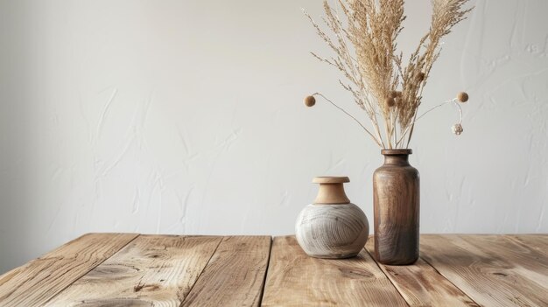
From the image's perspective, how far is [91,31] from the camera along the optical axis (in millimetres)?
1982

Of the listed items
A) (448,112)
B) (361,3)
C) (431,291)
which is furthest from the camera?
(448,112)

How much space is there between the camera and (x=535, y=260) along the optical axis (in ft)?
3.59

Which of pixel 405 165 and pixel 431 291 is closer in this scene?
pixel 431 291

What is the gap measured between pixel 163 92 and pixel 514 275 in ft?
4.56

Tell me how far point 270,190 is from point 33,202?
870mm

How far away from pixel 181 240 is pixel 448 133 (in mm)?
1092

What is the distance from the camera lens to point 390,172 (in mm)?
1065

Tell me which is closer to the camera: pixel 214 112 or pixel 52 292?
pixel 52 292

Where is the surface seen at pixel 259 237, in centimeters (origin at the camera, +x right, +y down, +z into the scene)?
(-4, 22, 140)

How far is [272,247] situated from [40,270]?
0.50m

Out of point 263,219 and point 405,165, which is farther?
point 263,219

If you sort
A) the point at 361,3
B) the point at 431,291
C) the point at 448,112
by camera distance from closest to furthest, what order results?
the point at 431,291 → the point at 361,3 → the point at 448,112

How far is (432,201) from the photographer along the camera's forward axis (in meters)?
1.96

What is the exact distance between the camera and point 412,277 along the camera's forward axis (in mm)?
947

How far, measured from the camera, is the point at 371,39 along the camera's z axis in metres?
1.07

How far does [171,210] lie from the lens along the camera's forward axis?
6.48 feet

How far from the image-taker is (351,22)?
107cm

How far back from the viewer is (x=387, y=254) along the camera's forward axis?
1.07 meters

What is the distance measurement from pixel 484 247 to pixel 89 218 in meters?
1.38

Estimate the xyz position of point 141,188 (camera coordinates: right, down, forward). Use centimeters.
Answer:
(-49, 13, 198)

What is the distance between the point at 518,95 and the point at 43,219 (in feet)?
5.89

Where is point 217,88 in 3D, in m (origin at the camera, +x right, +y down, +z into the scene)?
(-0.21, -0.24, 1.97)
